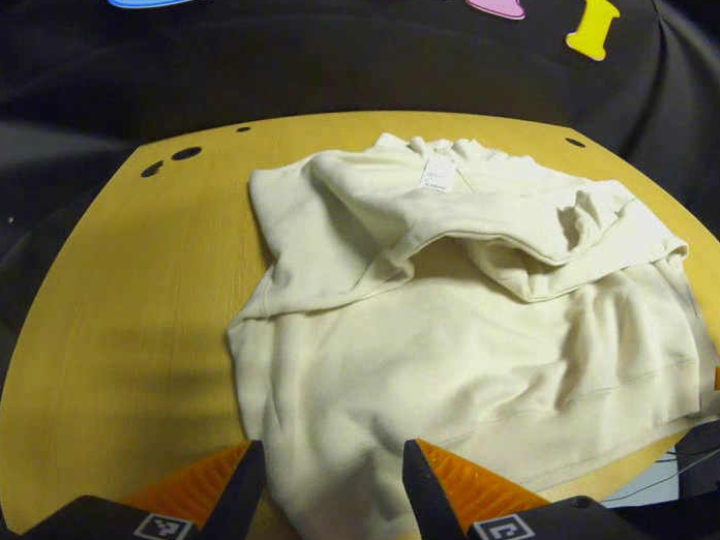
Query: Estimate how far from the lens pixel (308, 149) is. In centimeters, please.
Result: 47.0cm or so.
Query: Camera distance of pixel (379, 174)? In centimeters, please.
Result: Approximately 39.1cm.
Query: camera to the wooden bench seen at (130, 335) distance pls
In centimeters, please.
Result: It's 21.6cm away.
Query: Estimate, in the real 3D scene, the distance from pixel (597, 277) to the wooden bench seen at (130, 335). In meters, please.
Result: Roughly 0.418m in a straight line.
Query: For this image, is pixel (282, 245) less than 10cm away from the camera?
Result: nope
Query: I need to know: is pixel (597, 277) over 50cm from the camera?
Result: nope
